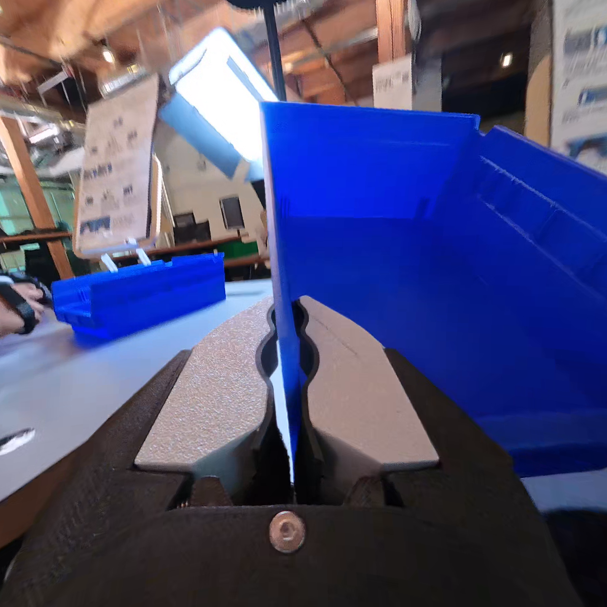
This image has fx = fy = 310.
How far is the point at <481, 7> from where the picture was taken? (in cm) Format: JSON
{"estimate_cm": 466.2}
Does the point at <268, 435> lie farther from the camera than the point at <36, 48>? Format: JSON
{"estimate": false}
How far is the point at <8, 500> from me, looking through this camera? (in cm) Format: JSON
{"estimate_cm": 18.7}
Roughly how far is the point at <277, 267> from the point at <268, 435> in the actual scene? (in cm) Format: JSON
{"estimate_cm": 7.4}
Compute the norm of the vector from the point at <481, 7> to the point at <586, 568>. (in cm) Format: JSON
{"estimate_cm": 661.6}
